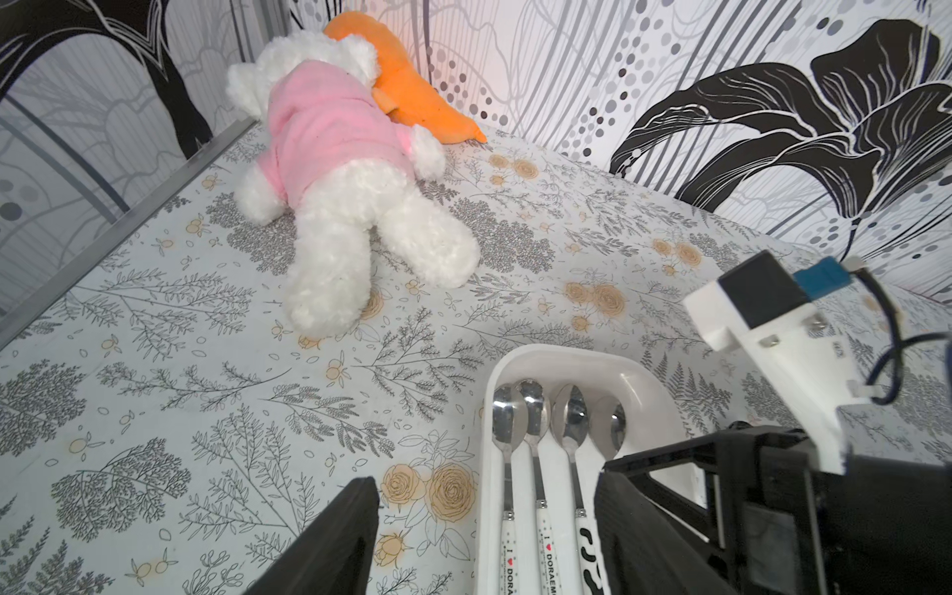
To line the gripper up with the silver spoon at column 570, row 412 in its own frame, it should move 7.7 cm right and 12.7 cm down.
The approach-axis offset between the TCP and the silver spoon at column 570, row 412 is 15.8 cm.
